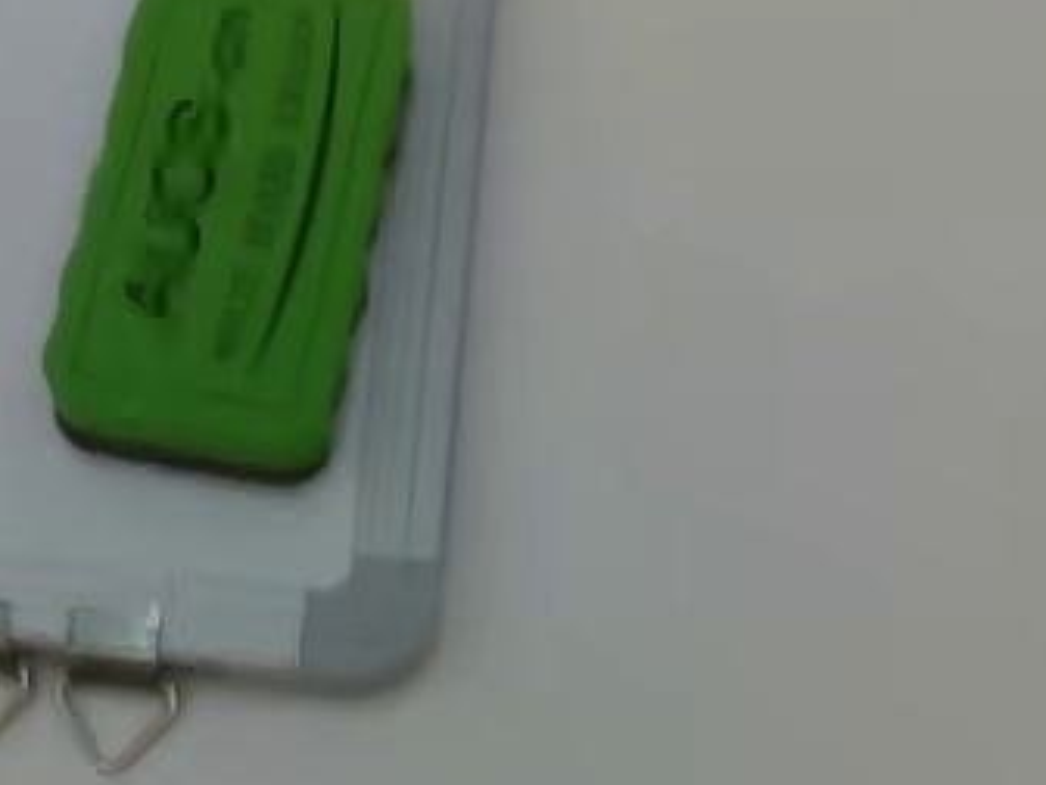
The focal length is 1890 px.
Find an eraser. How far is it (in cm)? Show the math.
Location: (228, 207)
Endpoints: (91, 173), (373, 238)
Span in the image = √((373 - 91)² + (238 - 173)²) = 289 px
Real span ≈ 5.9 cm
Distance = focal length × real span / span in the image = 1890 × 5.9 / 289 = 38.6 cm
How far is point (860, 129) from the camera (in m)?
0.42
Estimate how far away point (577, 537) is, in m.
0.39
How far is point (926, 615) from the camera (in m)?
0.38
